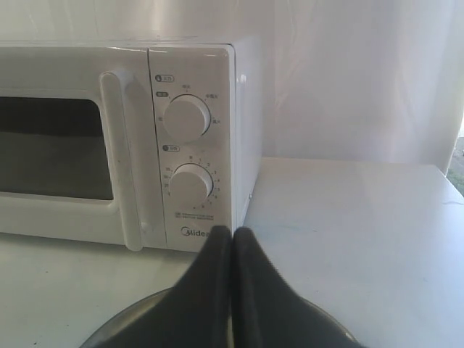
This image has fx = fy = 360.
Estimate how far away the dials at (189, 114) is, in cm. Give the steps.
Physical size ≈ 4.5 cm
Endpoints: (168, 134), (204, 102)
Size in the image = √((204 − 168)² + (134 − 102)²) = 48 px
Depth = focal length × physical size / size in the image = 360 × 4.5 / 48 = 33.8 cm
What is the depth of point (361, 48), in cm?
58.1
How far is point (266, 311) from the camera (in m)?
0.07
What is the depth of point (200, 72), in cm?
30.6
